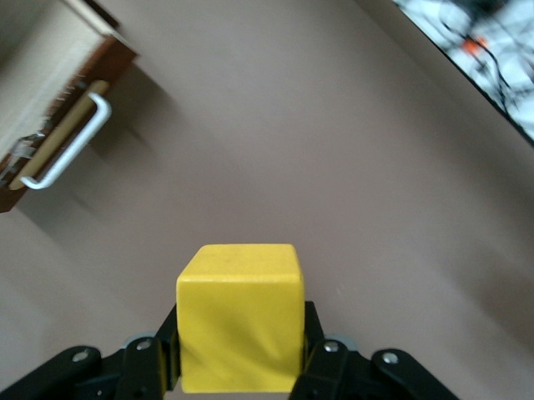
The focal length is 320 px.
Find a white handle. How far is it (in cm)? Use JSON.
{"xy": [103, 112], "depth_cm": 44.3}
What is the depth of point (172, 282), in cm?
62.1
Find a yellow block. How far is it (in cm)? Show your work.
Location: (239, 292)
Endpoints: (178, 318), (303, 318)
Size in the image = 303 - 178 = 125 px
Real size: about 4.8 cm
Distance from the camera = focal length * real size / size in the image = 320 * 4.8 / 125 = 12.3 cm
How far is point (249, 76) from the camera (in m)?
0.577
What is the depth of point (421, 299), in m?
0.606
